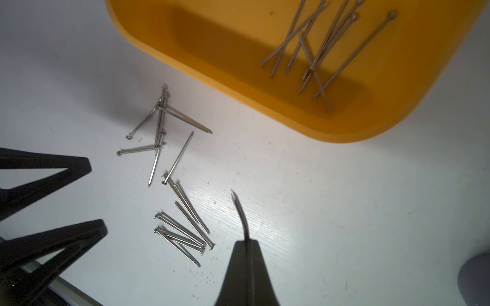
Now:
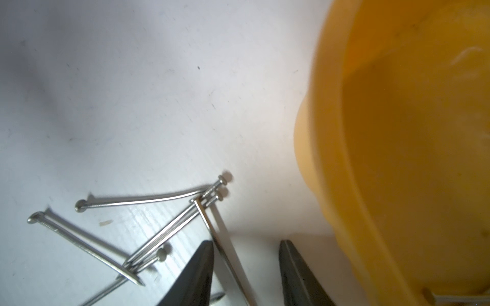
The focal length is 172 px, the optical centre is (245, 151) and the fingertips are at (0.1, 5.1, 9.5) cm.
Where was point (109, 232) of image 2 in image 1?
[143, 142]
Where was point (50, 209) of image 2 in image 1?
[121, 149]
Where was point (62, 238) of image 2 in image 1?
[131, 154]
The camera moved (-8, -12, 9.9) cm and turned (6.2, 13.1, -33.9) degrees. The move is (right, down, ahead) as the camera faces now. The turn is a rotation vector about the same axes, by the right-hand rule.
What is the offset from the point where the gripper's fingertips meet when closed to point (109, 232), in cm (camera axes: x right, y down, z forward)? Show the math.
In image 1: (143, 142)
Lens distortion: small
Without the rotation = (143, 142) rotated by (-6.2, -13.1, 33.9) degrees = (108, 83)
Shift in y = 83 − 232 = -149 px
Pixels from centre = 83 − 151 = -68 px
Depth = (focal length × move down − pixels from centre × move ahead) ÷ shift = (172 × (-12) − (-68) × 9.9) ÷ (-149) = (-2064 − (-673.2)) ÷ (-149) = -1390.8 ÷ (-149) = 9.3 cm
Right of the camera ≈ -7.4 cm
Down from the camera ≈ 4.1 cm
Offset = (right, down, depth) − fingertips = (-7.4, 4.1, 9.3) − (0.1, 5.1, 9.5) = (-7.5, -1.0, -0.2) cm
Would closing now pinch that exact spot? no
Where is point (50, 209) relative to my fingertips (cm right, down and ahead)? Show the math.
In image 1: (121, 149)
Lens distortion: small
Without the rotation = (121, 149) rotated by (-6.2, -13.1, 33.9) degrees = (77, 73)
Shift in y = 73 − 209 = -136 px
Pixels from centre = 73 − 151 = -78 px
Depth = (focal length × move down − pixels from centre × move ahead) ÷ shift = (172 × (-12) − (-78) × 9.9) ÷ (-136) = (-2064 − (-772.2)) ÷ (-136) = -1291.8 ÷ (-136) = 9.5 cm
Right of the camera ≈ -10.8 cm
Down from the camera ≈ 3.0 cm
Offset = (right, down, depth) − fingertips = (-10.8, 3.0, 9.5) − (0.1, 5.1, 9.5) = (-10.9, -2.1, 0.0) cm
Would closing now pinch that exact spot? no
